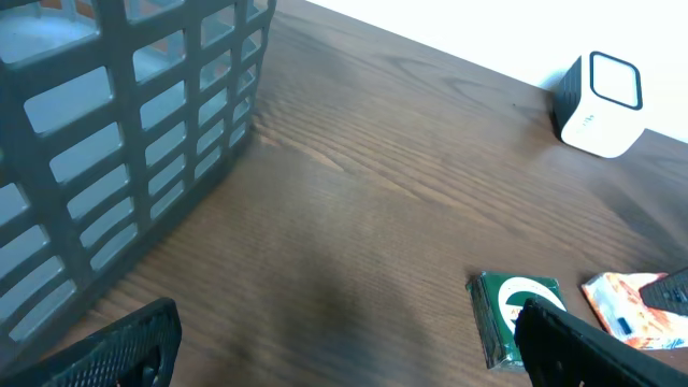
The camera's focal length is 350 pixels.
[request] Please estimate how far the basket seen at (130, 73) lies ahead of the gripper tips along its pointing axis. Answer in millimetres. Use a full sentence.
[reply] In the pointing direction, the distance still to close between the jaws and the basket seen at (130, 73) is 54 millimetres.
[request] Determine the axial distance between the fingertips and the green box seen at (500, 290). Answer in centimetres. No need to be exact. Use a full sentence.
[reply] The along-axis distance from the fingertips to the green box seen at (500, 290) works out to 12 centimetres.
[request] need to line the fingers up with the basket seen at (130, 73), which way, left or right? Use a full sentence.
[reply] Relative to my fingers, the basket seen at (130, 73) is on my left.
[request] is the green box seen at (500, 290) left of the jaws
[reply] nope
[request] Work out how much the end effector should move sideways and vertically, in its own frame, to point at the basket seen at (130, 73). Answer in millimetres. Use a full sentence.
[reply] The in-plane displacement from the gripper axis to the basket seen at (130, 73) amounts to 73 millimetres left and 57 millimetres up.
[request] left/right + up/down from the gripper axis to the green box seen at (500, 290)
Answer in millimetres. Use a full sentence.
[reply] To line the gripper up with the green box seen at (500, 290) in its own frame, it should move 109 millimetres right and 98 millimetres down.
